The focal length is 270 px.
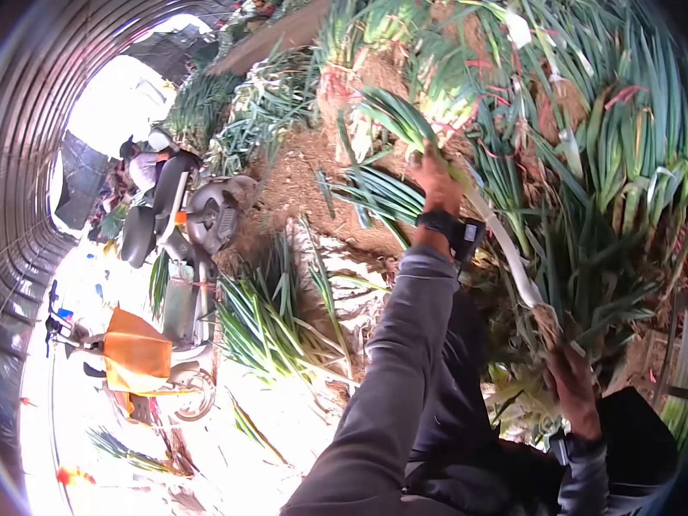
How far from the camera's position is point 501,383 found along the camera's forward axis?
1.694ft

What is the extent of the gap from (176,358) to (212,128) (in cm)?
213.7

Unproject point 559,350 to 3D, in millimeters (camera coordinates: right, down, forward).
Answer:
(327, 138, 283)

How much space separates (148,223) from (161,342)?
1.600 feet

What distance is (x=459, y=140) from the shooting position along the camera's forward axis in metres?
0.89

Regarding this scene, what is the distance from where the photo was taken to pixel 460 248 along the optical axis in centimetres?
37.2

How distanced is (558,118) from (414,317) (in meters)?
0.80

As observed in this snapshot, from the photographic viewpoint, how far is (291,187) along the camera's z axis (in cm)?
132.4

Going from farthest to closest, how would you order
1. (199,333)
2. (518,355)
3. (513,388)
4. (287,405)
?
(199,333) → (287,405) → (518,355) → (513,388)

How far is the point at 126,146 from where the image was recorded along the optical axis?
1.56 meters

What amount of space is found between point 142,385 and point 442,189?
1.16m

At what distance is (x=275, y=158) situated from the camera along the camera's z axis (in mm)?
1455

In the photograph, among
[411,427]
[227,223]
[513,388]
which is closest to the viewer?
[411,427]

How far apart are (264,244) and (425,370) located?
3.762ft

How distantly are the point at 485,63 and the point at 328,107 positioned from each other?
0.71m

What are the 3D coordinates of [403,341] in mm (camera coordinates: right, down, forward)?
(72, 101, 304)

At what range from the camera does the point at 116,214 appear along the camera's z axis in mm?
3351

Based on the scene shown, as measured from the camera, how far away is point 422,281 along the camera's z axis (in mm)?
343

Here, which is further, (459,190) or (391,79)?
(391,79)

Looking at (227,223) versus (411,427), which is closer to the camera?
(411,427)

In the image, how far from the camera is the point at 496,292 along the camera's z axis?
0.67 meters

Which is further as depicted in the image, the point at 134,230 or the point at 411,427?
the point at 134,230

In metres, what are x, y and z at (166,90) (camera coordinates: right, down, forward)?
(-5.880, -5.585, 5.935)
